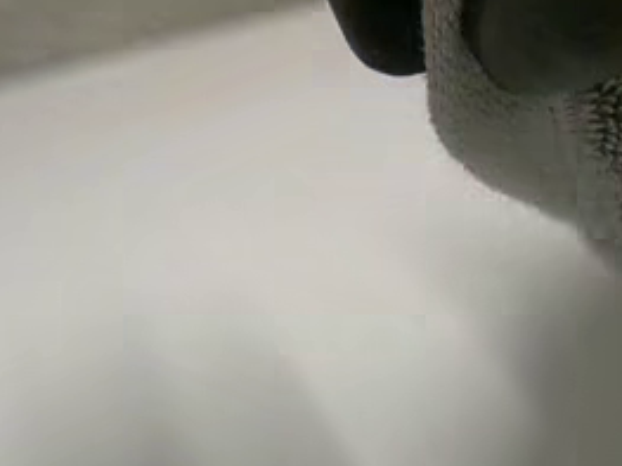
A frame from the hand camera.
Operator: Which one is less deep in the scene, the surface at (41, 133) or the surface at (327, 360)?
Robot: the surface at (327, 360)
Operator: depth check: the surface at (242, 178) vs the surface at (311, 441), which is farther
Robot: the surface at (242, 178)
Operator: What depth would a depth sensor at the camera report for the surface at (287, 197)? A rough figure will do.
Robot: 498 millimeters
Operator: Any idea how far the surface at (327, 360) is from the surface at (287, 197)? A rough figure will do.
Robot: 138 millimeters
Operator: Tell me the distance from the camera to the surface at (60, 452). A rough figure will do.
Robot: 367 millimeters
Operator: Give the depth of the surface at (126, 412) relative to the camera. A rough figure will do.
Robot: 378 millimeters
